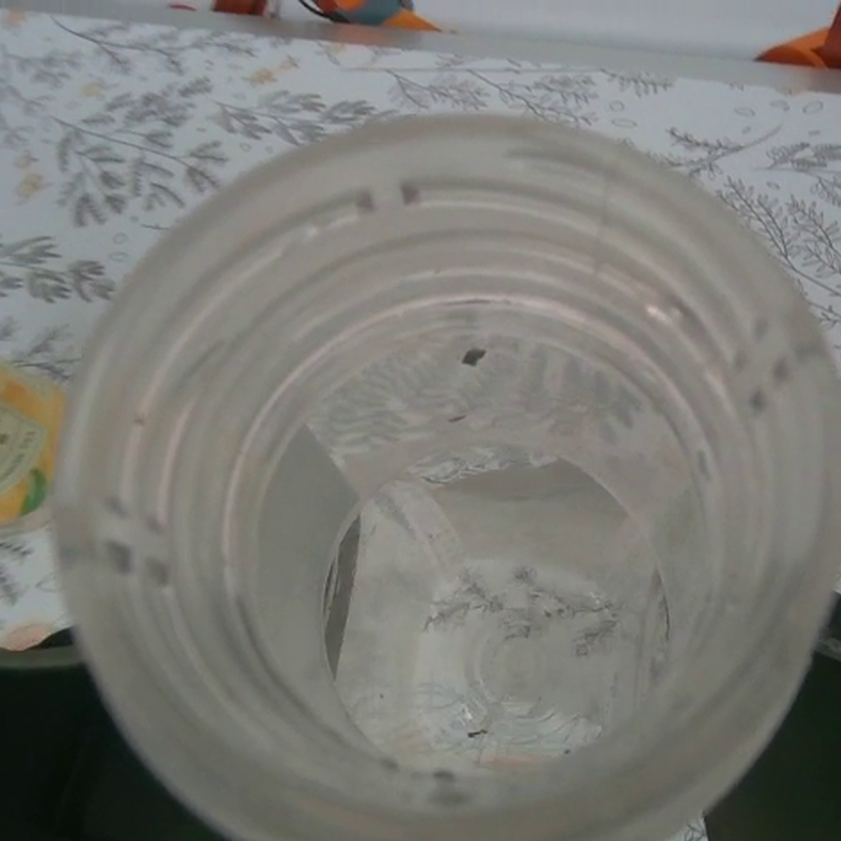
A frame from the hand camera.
> Give the lateral move that would center the gripper on the bottle at x=0, y=413. Give it in inches. Return JSON. Positive means right.
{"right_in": -6.8}
> How far should I advance the hand so its fingertips are level with the bottle at x=0, y=413 (inches)? Return JSON.
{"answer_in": 2.9}
